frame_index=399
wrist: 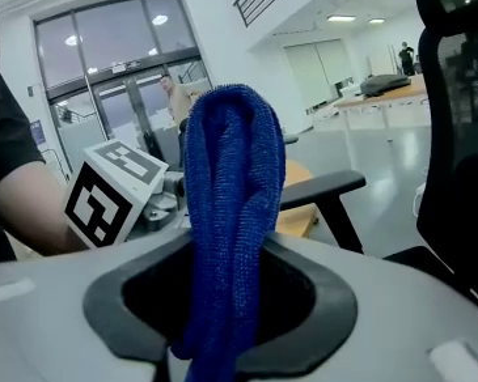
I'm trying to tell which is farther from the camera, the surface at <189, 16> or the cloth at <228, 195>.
the surface at <189, 16>

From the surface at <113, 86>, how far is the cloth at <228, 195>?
4.55 m

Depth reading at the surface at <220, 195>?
0.09 m

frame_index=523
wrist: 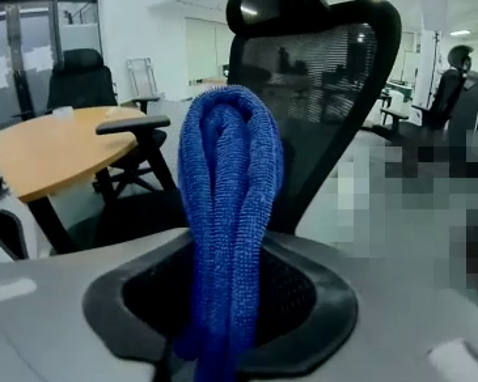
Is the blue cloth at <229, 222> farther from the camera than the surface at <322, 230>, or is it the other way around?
the surface at <322, 230>

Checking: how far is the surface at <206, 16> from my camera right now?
4.30 m

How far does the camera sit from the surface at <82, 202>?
1.49 m

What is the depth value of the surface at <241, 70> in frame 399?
4.03 m

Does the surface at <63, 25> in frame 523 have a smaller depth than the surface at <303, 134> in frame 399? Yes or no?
yes

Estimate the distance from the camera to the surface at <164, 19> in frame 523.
3.41 m

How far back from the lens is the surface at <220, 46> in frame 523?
5.50 m

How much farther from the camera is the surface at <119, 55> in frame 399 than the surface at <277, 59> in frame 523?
2.69 m

